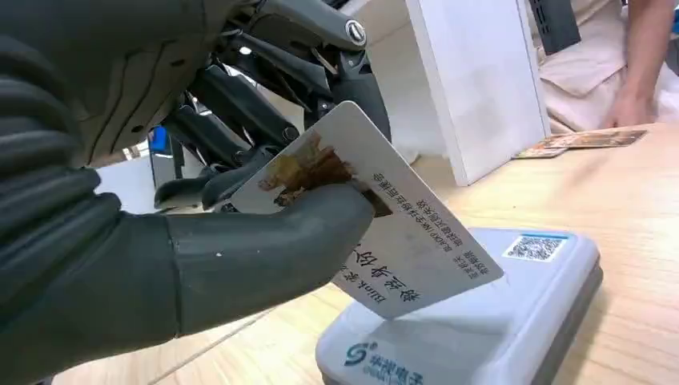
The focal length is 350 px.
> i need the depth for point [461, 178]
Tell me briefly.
Point [461, 178] sits about 38.7 centimetres away.
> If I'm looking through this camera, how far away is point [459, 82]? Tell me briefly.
I'd say 37.3 centimetres.
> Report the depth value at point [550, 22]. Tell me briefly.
29.1 centimetres.
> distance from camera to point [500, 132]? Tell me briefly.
About 41.3 centimetres from the camera.
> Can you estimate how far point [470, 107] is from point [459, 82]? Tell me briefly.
Best guess: 3.1 centimetres.
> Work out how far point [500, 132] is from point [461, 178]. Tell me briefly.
It comes to 8.4 centimetres.
